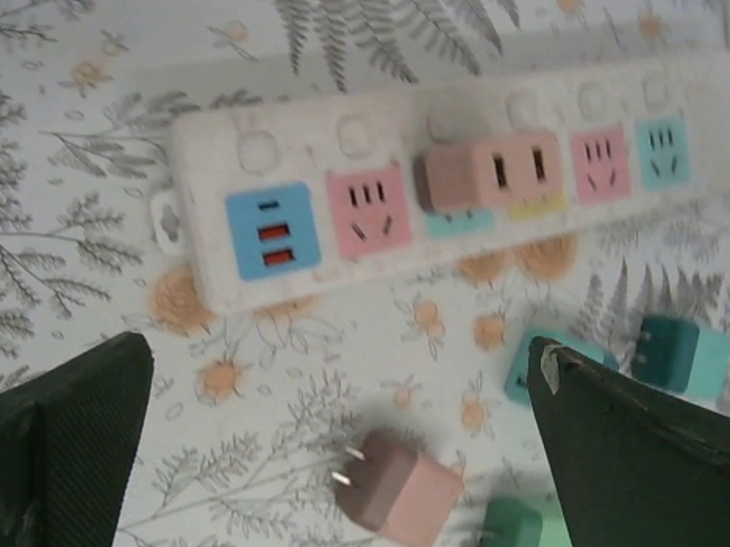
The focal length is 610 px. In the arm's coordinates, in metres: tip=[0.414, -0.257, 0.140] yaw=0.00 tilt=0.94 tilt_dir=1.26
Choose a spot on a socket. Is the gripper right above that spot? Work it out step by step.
Socket: at (461, 178)
Where the gripper would land: (228, 316)
Gap right in the image ≈ 0.072 m
Gap up in the image ≈ 0.054 m
Image right, in the arm's axes = (cos(yaw), sin(yaw)) = (cos(0.00), sin(0.00)) = (1.000, 0.000)
Image up, in the arm's axes = (-sin(yaw), cos(yaw)) = (0.000, 1.000)
Move = gap right * image right + gap up * image up = 0.072 * (1.000, 0.000) + 0.054 * (0.000, 1.000) = (0.072, 0.054) m
Target = tip + move = (0.414, -0.257) + (0.072, 0.054) = (0.486, -0.203) m
Distance to move = sqrt(0.072^2 + 0.054^2) = 0.090 m
Lined up (within 0.02 m)? 0.090 >= 0.02, so no
